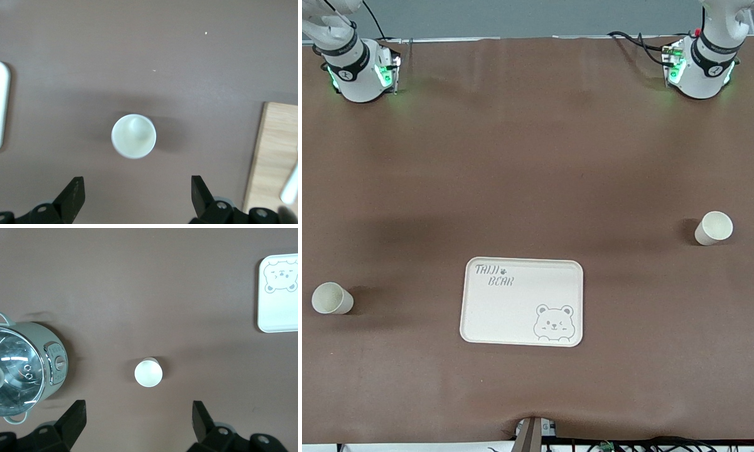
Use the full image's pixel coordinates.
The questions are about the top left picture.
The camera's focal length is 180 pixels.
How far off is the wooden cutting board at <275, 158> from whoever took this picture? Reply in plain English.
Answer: The photo places the wooden cutting board at <275, 158> at a depth of 0.350 meters.
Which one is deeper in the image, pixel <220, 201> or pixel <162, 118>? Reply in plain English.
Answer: For pixel <162, 118> versus pixel <220, 201>, the deeper object is pixel <162, 118>.
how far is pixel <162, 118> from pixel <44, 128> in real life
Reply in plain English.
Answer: Measured point to point, pixel <44, 128> and pixel <162, 118> are 0.269 meters apart.
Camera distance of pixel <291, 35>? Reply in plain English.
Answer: Pixel <291, 35> lies at roughly 0.342 meters from the camera.
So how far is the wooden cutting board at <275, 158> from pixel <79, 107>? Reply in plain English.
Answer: The segment joining the wooden cutting board at <275, 158> and pixel <79, 107> has a length of 0.415 meters.
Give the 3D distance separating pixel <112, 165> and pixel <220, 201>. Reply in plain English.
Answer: As the crow flies, pixel <112, 165> to pixel <220, 201> is 0.328 meters.
